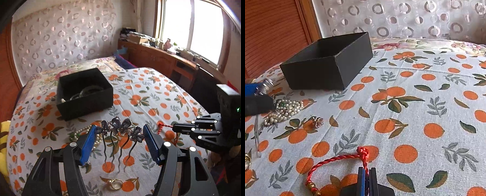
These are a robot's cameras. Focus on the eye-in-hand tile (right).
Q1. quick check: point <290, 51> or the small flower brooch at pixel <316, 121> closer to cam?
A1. The small flower brooch at pixel <316, 121>

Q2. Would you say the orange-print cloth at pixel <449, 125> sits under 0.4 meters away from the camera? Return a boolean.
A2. True

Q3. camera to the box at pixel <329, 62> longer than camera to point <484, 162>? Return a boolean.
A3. True

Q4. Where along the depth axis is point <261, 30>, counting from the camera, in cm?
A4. 90.7 centimeters

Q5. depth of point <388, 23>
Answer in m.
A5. 1.983 meters

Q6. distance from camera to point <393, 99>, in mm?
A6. 209 millimeters

